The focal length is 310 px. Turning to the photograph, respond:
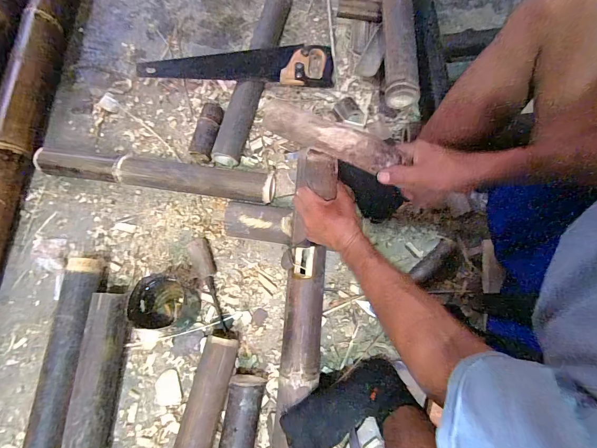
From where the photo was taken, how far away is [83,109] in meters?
0.796

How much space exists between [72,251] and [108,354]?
0.863 ft

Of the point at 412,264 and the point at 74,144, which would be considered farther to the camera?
the point at 74,144

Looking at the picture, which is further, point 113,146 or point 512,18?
point 113,146

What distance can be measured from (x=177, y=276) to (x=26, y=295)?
0.318 meters

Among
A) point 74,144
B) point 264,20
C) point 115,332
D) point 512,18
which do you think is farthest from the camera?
point 264,20

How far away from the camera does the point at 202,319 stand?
64.3 centimetres

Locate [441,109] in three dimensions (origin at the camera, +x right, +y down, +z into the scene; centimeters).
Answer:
(24.3, -19.5, 53.3)

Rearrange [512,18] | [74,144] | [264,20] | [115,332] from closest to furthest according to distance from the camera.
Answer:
[512,18], [115,332], [74,144], [264,20]

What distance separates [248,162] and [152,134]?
0.252 m

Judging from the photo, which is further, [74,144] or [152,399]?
[74,144]

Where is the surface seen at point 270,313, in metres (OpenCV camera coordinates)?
(-0.060, 0.188, 0.659)

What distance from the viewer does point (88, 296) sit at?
0.611m

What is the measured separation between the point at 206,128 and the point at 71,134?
34.6 centimetres

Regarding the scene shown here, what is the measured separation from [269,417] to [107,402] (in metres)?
0.294

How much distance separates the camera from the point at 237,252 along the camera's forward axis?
0.696m

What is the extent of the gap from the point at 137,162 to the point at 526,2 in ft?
2.366

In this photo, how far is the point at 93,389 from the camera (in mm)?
548

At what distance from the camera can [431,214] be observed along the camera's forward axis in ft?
2.288

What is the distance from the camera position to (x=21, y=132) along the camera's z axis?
0.714 metres

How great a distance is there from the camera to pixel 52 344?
1.846 ft

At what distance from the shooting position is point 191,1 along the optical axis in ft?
2.904

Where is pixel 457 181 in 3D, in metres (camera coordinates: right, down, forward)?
(0.210, -0.056, 0.414)
